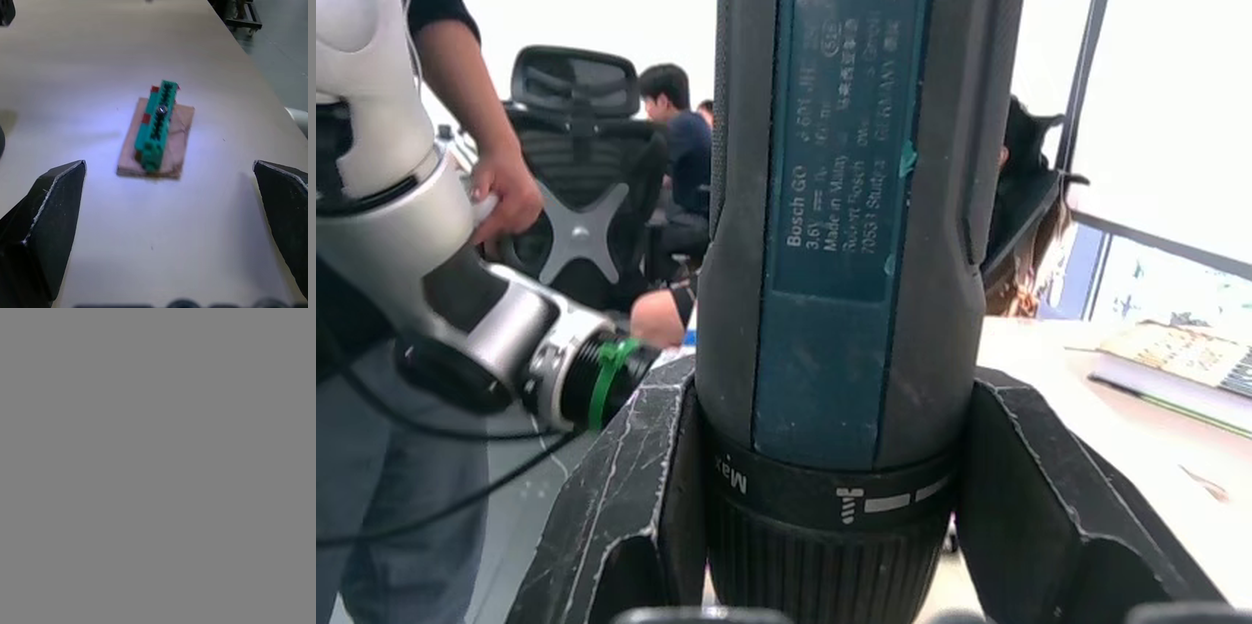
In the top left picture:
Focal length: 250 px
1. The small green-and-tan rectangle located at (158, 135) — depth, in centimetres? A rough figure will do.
11 cm
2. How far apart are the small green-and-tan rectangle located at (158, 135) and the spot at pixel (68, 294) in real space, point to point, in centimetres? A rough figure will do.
7 cm
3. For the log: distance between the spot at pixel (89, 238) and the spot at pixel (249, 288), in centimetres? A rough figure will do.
6 cm
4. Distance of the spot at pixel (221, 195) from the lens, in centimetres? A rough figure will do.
11 cm
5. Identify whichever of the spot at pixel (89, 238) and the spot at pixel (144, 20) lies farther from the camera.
the spot at pixel (144, 20)
